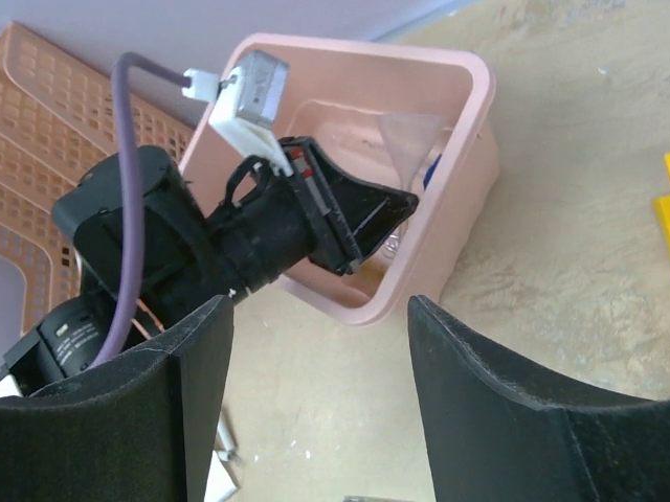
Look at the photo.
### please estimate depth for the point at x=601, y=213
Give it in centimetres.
38.6 centimetres

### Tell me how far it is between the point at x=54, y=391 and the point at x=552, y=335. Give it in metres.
0.385 metres

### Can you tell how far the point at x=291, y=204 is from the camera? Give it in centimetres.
30.1 centimetres

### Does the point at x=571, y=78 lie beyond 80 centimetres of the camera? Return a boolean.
false

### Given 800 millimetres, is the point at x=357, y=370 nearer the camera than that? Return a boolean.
true

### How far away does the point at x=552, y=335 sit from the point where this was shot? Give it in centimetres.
38.0 centimetres

